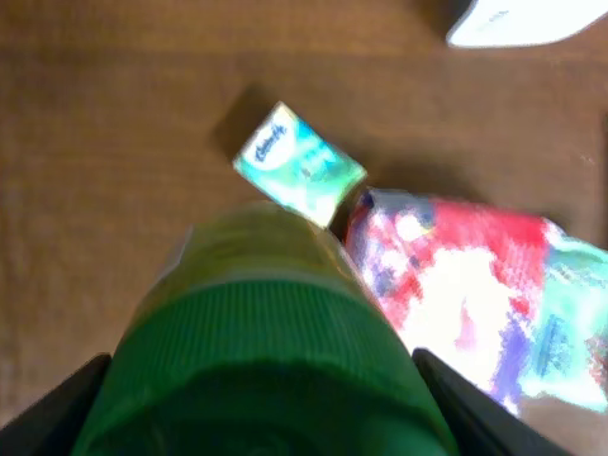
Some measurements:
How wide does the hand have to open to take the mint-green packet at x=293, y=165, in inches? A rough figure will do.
2in.

